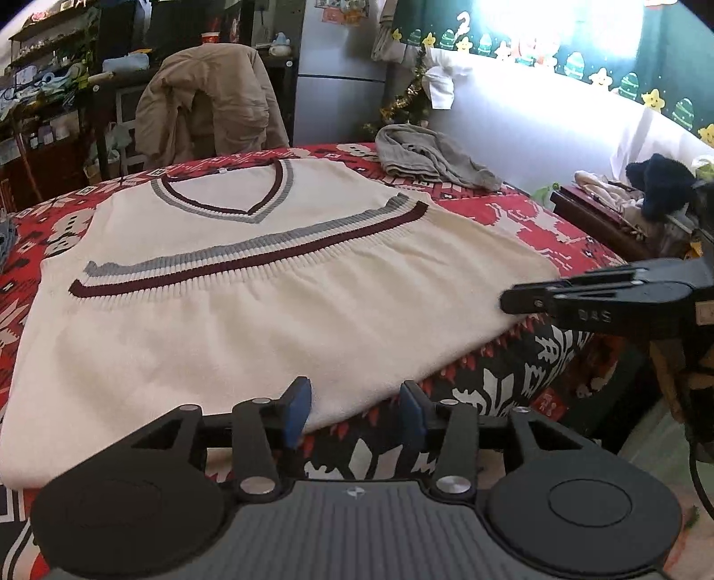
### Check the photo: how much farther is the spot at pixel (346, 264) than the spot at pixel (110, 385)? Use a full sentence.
From the camera, the spot at pixel (346, 264) is more distant than the spot at pixel (110, 385) by 11.5 centimetres.

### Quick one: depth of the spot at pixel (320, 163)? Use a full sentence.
Along the camera's viewing axis, the spot at pixel (320, 163) is 46.3 centimetres out.

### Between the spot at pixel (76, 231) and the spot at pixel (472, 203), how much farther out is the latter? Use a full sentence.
The depth gap between the spot at pixel (76, 231) and the farther spot at pixel (472, 203) is 15.3 centimetres.

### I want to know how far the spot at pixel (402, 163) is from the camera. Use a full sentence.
The spot at pixel (402, 163) appears at a camera distance of 47.6 centimetres.

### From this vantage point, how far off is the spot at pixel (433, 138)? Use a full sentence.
The distance between the lens and the spot at pixel (433, 138) is 53.9 centimetres.

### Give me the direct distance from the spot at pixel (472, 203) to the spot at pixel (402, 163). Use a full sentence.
In the real scene, the spot at pixel (472, 203) and the spot at pixel (402, 163) are separated by 12.9 centimetres, point to point.

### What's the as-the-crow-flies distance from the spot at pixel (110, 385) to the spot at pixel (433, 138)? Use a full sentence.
The Euclidean distance from the spot at pixel (110, 385) to the spot at pixel (433, 138) measures 60.1 centimetres.

